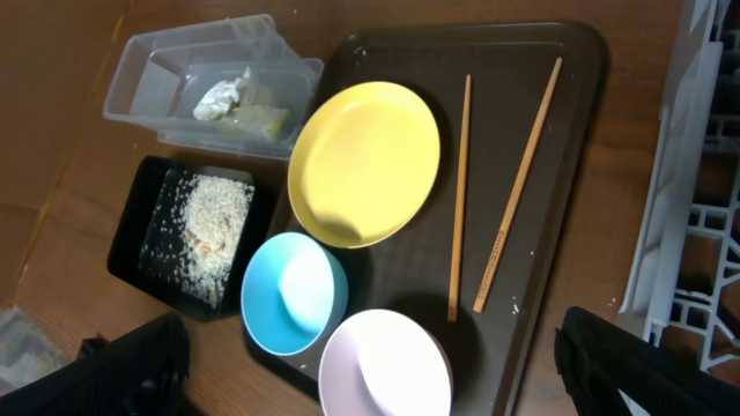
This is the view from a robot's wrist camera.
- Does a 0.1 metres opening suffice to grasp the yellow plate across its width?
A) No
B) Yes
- A
